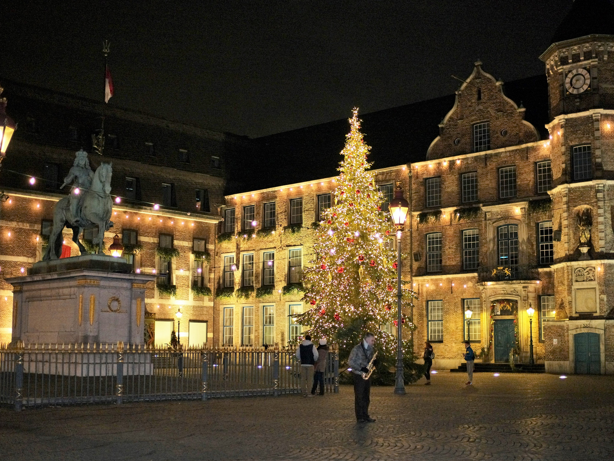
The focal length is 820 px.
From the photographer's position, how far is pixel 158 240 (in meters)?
45.8

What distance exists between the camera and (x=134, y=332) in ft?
68.4

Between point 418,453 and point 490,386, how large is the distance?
15881 mm

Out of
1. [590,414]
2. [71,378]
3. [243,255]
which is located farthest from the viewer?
[243,255]

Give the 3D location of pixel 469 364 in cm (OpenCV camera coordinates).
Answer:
(513, 423, 2592)

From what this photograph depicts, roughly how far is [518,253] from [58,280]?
24.6 meters

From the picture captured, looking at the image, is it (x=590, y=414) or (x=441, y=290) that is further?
(x=441, y=290)

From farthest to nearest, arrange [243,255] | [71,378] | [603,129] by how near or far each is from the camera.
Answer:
[243,255] > [603,129] > [71,378]

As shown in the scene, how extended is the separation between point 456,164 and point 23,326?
25.8m

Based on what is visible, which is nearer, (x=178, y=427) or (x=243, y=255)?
(x=178, y=427)

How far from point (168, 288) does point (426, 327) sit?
1435cm

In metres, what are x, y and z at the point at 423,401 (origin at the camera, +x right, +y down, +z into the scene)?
(2.65, 3.89, 18.73)

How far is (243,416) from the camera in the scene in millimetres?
14519

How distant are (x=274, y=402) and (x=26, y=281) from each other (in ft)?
26.0

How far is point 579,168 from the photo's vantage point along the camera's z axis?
36275 mm

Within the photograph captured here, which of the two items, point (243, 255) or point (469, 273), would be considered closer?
point (469, 273)

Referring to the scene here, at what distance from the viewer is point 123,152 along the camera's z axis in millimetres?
45469

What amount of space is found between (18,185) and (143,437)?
31.2 m

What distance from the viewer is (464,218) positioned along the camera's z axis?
40.9 metres

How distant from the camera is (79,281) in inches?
784

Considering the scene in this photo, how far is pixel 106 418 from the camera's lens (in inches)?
552

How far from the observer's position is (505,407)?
1692 cm

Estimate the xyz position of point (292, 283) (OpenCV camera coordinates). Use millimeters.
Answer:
(-820, 2963, 45909)
